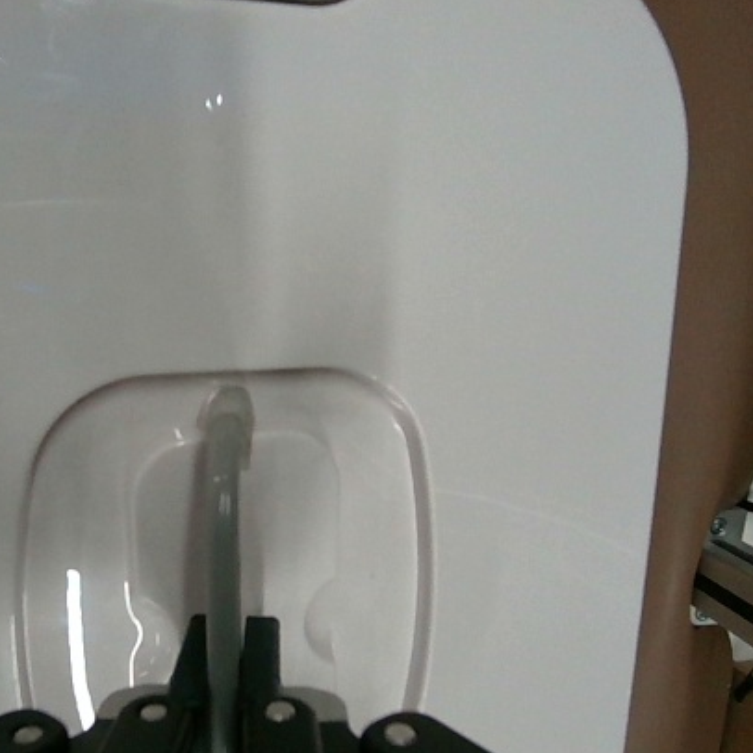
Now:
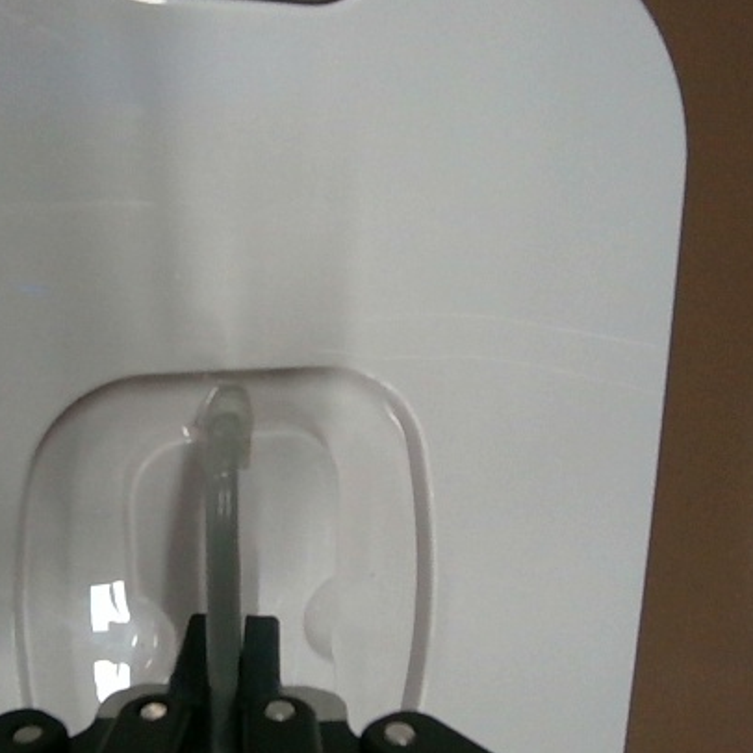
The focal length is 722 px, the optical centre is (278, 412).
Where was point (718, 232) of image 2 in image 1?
hidden
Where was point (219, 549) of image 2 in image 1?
moved
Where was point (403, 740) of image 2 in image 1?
on the gripper
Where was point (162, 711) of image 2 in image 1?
on the gripper
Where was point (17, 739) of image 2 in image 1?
on the gripper
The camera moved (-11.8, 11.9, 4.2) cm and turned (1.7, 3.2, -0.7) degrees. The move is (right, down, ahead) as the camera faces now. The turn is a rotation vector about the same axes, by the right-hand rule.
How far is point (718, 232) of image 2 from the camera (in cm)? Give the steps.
Same point in image 1: hidden, so can't triangulate
Depth ≈ 37.7 cm
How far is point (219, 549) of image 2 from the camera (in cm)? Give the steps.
Same point in image 1: it moved, so can't triangulate
Depth ≈ 15.7 cm
